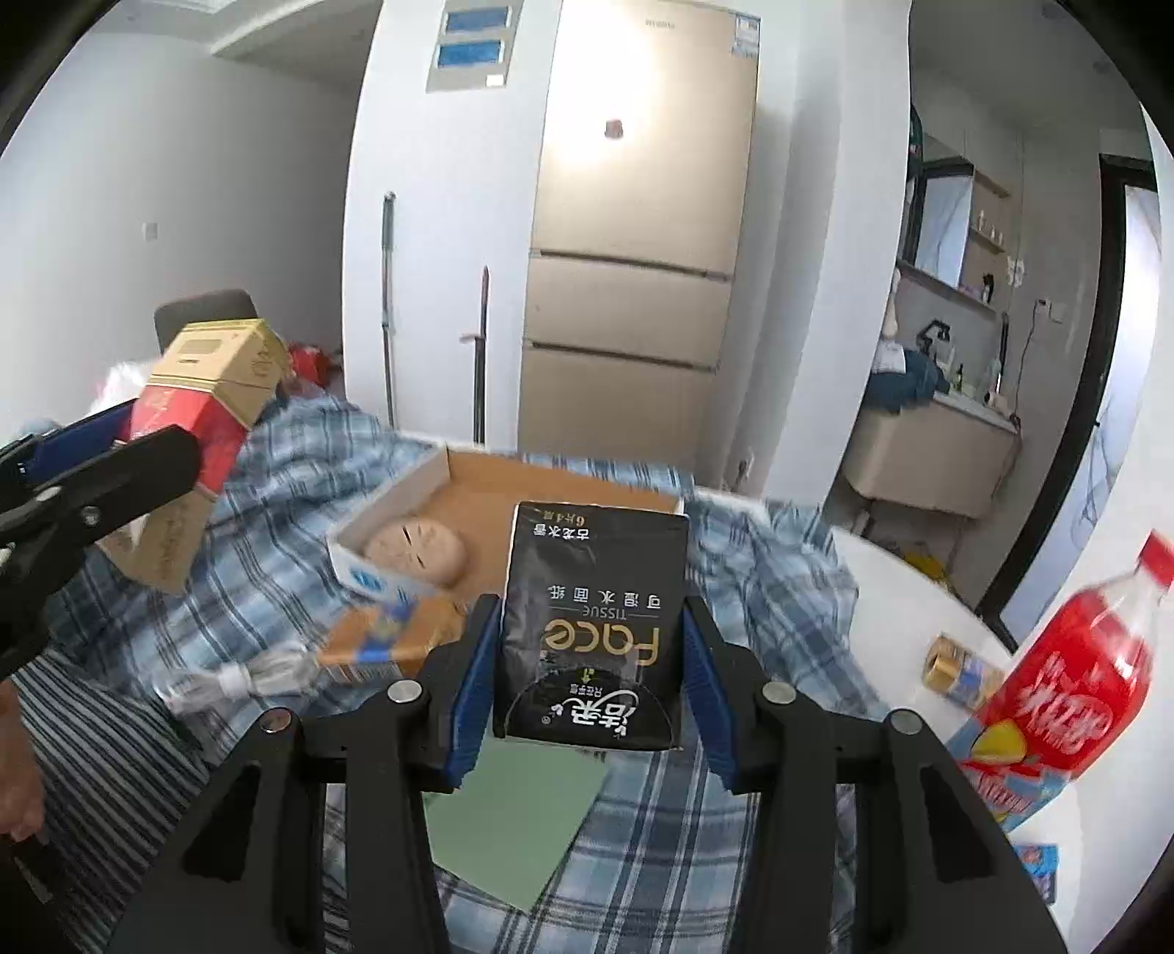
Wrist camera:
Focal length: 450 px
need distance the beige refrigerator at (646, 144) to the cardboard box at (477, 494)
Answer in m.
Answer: 0.98 m.
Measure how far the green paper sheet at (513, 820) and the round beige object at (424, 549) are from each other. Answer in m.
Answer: 0.21 m.
